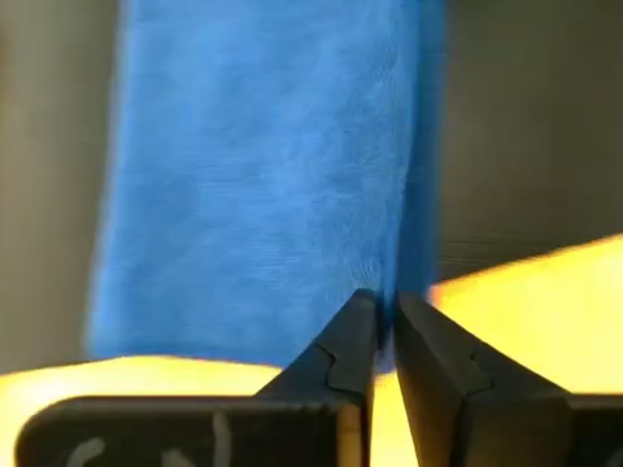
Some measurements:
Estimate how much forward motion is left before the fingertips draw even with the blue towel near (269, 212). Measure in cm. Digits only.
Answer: 7
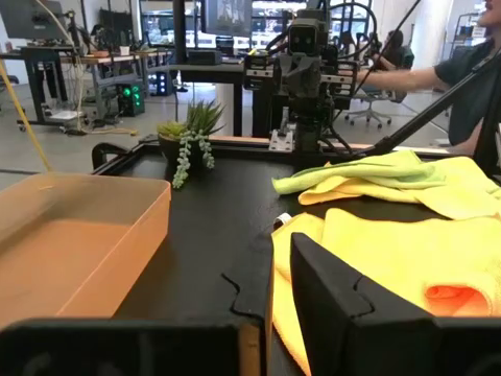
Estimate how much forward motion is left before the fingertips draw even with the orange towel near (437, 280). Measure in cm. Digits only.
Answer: 17
